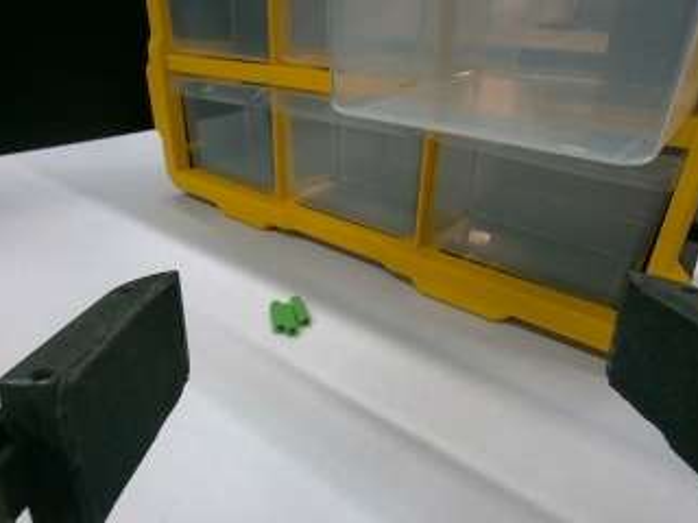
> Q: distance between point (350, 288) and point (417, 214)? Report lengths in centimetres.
Around 6.1 cm.
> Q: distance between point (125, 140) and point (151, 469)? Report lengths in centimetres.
Around 52.6 cm.
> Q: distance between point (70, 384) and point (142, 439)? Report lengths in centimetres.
Around 2.2 cm.
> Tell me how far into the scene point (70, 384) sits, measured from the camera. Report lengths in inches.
Around 2.3 in.
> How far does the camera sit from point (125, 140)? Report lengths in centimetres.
Around 60.0 cm.
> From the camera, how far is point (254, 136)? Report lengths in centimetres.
Around 35.6 cm.
